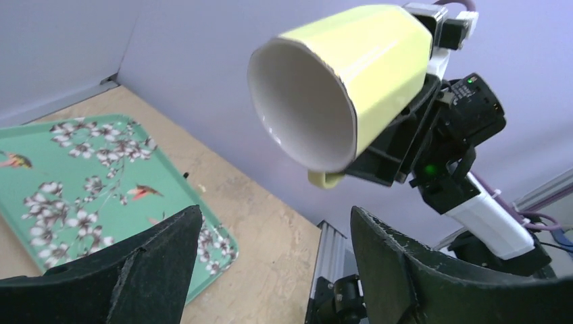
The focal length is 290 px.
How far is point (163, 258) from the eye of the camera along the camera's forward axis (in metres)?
0.10

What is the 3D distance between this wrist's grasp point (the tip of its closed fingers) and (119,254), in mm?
77

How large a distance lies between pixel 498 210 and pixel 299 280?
48.5 cm

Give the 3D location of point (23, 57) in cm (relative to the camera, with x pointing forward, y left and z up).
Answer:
(51.3, 47.8, 19.1)

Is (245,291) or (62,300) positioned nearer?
(62,300)

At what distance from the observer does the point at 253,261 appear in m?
0.67

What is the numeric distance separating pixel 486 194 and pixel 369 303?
1.047 feet

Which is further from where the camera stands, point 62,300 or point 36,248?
point 36,248

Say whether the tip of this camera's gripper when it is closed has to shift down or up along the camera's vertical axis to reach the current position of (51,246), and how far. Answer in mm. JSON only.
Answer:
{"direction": "down", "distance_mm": 105}

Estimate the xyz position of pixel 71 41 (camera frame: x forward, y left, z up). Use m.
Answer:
(0.585, 0.448, 0.251)

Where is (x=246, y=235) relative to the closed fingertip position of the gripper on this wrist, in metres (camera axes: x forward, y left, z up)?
(0.556, 0.101, -0.147)

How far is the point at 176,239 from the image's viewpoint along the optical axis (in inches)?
4.42

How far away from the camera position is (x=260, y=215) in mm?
775

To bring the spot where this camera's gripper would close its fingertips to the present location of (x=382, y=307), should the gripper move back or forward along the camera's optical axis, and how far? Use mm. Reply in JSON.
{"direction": "back", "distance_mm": 50}

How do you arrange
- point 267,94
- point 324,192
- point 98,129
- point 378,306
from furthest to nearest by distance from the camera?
point 324,192 > point 98,129 > point 267,94 > point 378,306

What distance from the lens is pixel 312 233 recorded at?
0.86 metres

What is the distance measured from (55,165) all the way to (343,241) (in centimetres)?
75.3

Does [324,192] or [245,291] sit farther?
[324,192]

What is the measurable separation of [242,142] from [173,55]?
0.29 meters

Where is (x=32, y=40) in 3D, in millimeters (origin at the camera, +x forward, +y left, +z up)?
(506, 455, 219)

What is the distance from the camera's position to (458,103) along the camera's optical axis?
0.935 feet

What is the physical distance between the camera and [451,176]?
33.4 centimetres

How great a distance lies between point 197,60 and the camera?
0.73 metres

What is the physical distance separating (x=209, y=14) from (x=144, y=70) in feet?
0.83

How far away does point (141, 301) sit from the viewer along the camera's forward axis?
3.39 inches

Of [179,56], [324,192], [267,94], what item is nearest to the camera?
[267,94]

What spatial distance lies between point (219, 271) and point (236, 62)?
486 millimetres
